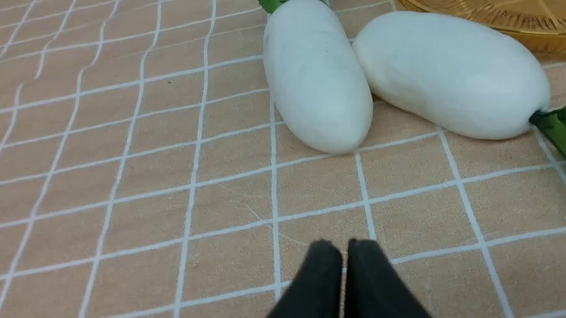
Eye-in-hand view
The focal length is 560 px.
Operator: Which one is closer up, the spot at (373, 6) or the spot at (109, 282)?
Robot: The spot at (109, 282), by the look of it.
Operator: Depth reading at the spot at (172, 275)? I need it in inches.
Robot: About 11.2 in.
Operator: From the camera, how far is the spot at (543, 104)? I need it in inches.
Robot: About 10.7 in from the camera.
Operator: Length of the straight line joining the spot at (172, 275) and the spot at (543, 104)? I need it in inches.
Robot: It comes to 8.0 in.
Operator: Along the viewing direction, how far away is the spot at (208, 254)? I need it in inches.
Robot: 11.4 in, roughly.
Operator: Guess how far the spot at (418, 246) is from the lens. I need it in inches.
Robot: Approximately 10.2 in.
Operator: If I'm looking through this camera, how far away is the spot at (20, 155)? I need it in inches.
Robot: It's 15.3 in away.
